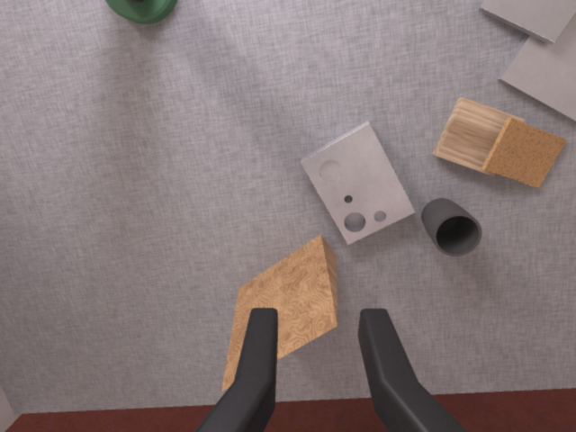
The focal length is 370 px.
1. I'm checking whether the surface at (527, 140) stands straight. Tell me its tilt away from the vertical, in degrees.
72°
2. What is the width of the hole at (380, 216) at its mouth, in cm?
1.4 cm
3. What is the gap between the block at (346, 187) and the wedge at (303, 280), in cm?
2.6 cm
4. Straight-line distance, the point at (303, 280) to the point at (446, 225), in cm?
19.4 cm
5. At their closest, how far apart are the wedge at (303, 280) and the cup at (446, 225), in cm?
11.6 cm
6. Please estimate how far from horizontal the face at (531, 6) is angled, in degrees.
12°
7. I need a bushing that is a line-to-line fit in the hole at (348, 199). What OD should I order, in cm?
1.0 cm
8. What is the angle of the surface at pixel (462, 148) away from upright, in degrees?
90°
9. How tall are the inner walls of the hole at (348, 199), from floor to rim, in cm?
1.6 cm
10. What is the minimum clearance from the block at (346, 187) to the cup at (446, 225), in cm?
1.4 cm
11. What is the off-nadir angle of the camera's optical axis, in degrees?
19°
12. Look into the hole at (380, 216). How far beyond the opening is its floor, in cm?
0.9 cm
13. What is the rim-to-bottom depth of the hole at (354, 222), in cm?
2.2 cm
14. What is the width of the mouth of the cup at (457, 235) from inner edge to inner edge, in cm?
4.4 cm
